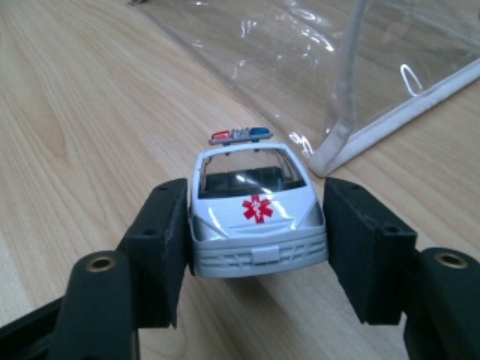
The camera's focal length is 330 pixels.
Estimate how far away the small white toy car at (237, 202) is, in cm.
9.2
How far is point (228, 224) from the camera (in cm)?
8.4
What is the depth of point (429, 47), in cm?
24.7
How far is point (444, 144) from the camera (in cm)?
18.3
